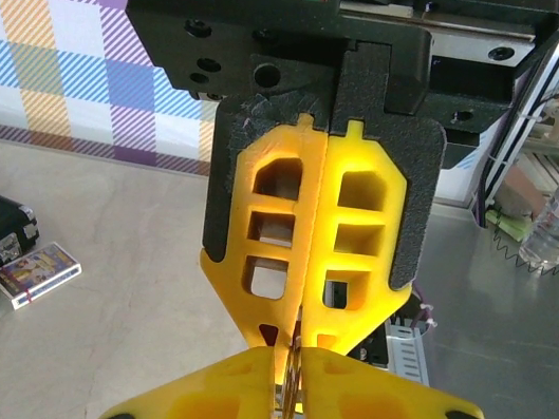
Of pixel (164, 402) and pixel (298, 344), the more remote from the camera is pixel (298, 344).
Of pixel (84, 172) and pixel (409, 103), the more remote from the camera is pixel (84, 172).
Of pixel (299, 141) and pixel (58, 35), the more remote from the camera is pixel (58, 35).
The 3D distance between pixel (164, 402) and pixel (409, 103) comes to 3.0 inches.
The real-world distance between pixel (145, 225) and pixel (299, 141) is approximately 23.7 inches.
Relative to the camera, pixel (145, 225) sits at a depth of 25.7 inches.
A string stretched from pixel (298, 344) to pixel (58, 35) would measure 32.1 inches.
